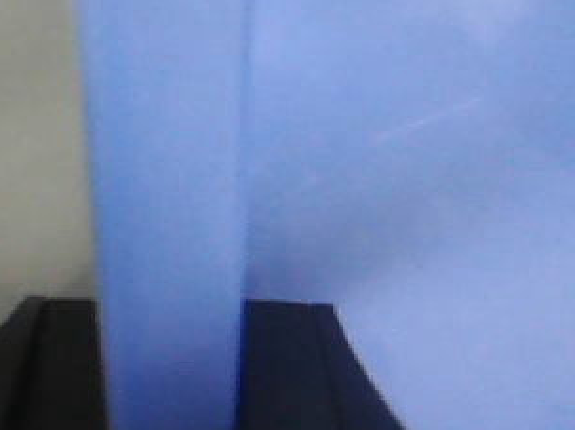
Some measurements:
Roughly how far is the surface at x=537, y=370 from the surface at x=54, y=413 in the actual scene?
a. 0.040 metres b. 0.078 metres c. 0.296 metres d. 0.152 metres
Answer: d. 0.152 metres
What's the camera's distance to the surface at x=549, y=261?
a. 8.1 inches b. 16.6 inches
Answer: a. 8.1 inches
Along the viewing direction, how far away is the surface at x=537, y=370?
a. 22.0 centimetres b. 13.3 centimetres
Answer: a. 22.0 centimetres
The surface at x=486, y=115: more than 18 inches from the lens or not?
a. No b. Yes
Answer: a. No
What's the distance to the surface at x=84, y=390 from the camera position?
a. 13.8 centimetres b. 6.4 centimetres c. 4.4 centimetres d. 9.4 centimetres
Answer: d. 9.4 centimetres
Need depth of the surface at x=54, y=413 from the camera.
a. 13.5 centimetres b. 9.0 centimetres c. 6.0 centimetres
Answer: b. 9.0 centimetres
